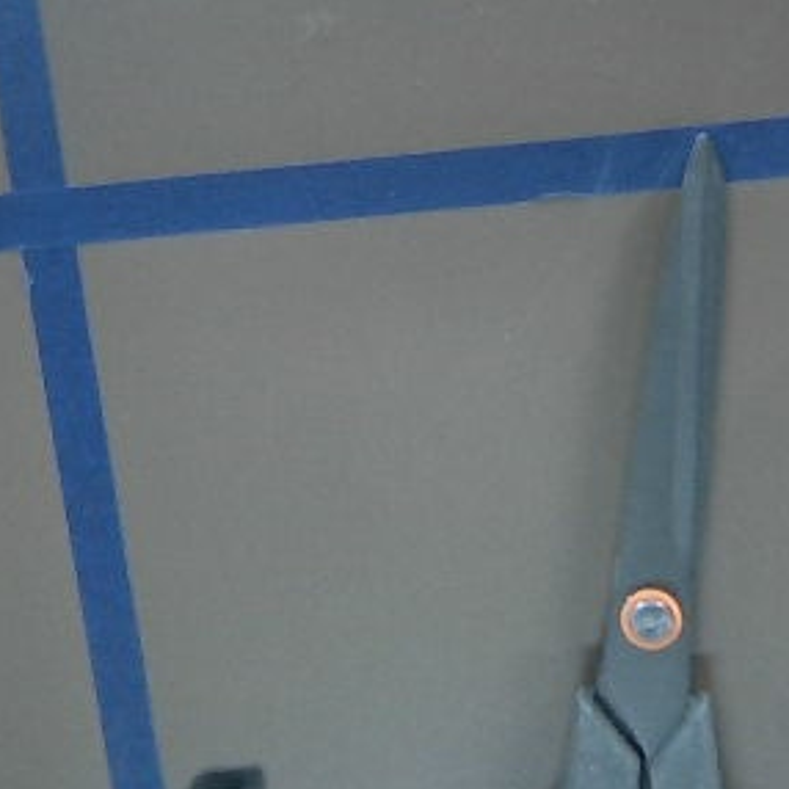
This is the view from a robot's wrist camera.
What's the blade's width?
=> 0.5 inches
Compute the real length of the blade.
=> 4.1 inches
